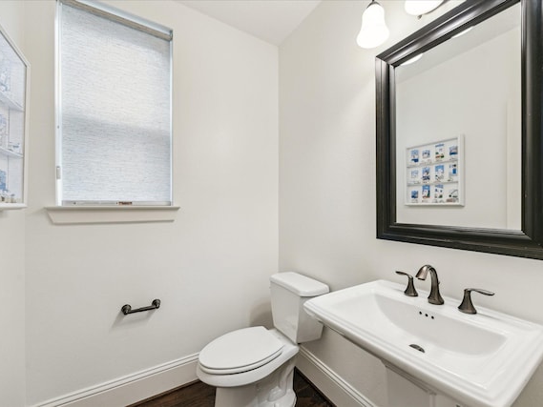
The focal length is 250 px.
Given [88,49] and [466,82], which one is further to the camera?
[88,49]

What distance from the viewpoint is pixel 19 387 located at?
121 centimetres

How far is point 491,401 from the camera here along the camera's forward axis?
46cm

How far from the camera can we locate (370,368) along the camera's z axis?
122cm

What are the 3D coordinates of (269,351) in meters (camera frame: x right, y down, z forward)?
(0.00, 0.78, 1.29)

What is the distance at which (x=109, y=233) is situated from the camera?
1.47 meters

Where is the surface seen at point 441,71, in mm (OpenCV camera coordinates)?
(697, -541, 966)

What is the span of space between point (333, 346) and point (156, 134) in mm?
1728

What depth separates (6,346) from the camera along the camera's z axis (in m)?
1.09

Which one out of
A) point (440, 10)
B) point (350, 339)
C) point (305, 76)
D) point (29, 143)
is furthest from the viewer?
point (305, 76)

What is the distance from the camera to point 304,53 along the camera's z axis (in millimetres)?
1737

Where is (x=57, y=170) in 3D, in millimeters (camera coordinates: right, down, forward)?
(-1118, -175, 1361)

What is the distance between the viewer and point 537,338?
64 centimetres

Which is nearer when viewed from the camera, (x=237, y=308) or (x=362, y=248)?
(x=362, y=248)

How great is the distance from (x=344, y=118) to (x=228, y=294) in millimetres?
1434

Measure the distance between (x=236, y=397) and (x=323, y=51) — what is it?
2045 millimetres

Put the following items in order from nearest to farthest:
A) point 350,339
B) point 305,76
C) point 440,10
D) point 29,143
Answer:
point 350,339 → point 440,10 → point 29,143 → point 305,76

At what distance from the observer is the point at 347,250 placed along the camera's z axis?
1385 millimetres

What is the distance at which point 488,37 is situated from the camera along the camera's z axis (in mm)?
819

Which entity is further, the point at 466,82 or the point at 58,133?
the point at 58,133

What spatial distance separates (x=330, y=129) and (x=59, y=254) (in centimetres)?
165

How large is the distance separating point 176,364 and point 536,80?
2.20 meters

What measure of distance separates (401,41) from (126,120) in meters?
1.55
